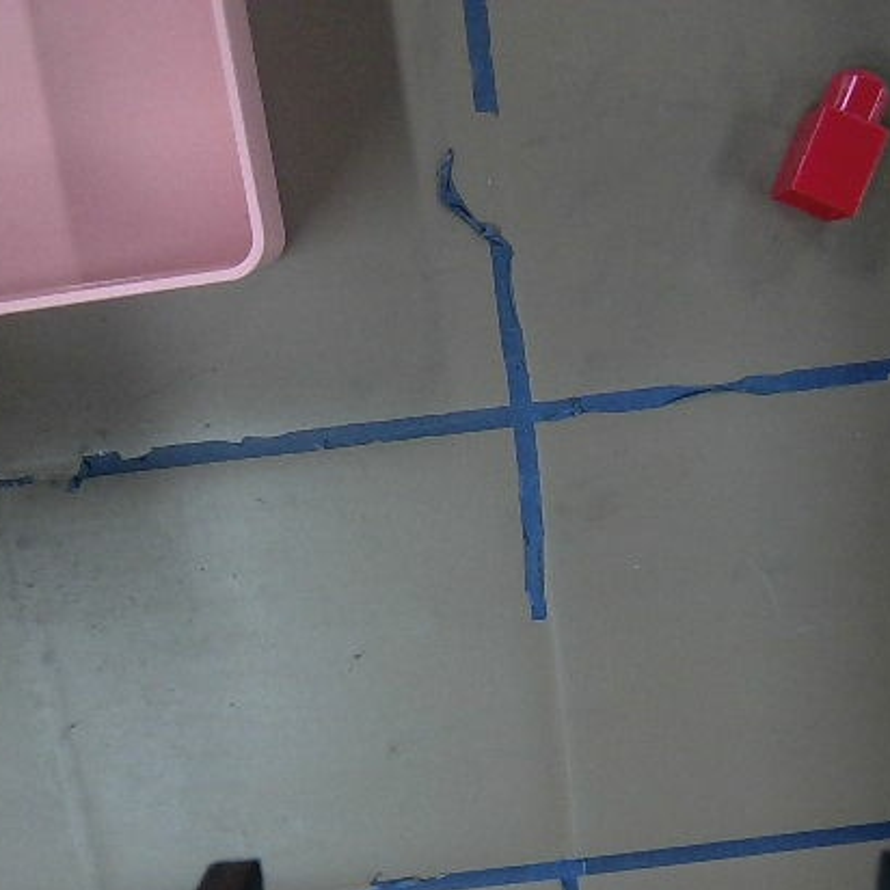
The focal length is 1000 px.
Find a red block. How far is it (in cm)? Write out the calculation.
Position in the image: (832, 147)
Opposite edges: (799, 125), (880, 162)
Size in the image = √((880 − 799)² + (162 − 125)²) = 89 px
Physical size ≈ 3.8 cm
Distance from the camera = focal length × physical size ÷ size in the image = 1000 × 3.8 ÷ 89 = 42.7 cm
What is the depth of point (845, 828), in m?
0.526
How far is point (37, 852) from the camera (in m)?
0.517
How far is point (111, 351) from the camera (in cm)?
46.2
